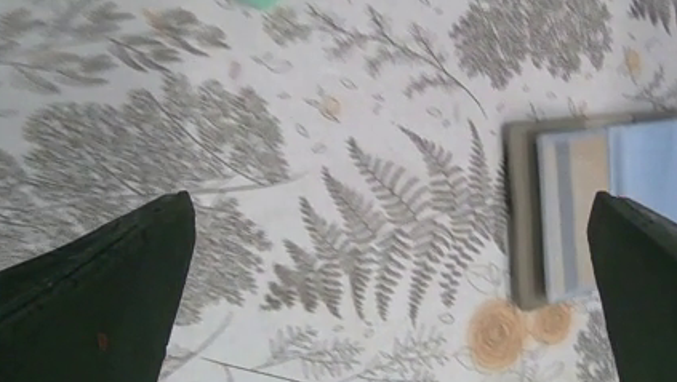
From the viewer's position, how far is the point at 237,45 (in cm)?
31.0

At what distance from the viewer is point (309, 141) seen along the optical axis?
0.328 metres

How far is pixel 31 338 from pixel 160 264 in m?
0.045

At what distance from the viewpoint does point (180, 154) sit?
0.996 feet

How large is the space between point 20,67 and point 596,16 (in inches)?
12.30

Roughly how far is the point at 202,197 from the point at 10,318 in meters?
0.225

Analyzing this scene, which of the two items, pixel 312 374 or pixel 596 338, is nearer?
pixel 312 374

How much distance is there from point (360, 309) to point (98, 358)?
0.245 m

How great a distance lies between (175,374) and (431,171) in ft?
0.507

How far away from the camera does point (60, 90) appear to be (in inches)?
11.09

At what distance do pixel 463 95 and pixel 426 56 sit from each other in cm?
3.0

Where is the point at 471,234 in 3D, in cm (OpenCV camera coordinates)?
(7.2, 2.3, 37.1)

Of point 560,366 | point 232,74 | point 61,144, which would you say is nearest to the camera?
point 61,144

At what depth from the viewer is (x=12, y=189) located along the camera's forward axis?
0.278 metres

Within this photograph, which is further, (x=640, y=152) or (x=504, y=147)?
(x=640, y=152)

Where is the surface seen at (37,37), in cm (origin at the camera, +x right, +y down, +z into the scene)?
(-11.7, -6.1, 27.7)

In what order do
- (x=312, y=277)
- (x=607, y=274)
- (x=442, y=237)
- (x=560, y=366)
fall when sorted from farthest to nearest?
(x=560, y=366) → (x=442, y=237) → (x=312, y=277) → (x=607, y=274)

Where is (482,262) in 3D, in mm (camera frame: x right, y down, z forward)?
(79, 39, 375)

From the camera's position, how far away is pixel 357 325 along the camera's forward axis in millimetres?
345

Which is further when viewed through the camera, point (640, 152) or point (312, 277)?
point (640, 152)

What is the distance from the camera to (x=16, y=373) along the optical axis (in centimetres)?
8.7

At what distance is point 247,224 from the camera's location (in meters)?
0.318

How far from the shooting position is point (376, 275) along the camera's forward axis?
1.142 ft
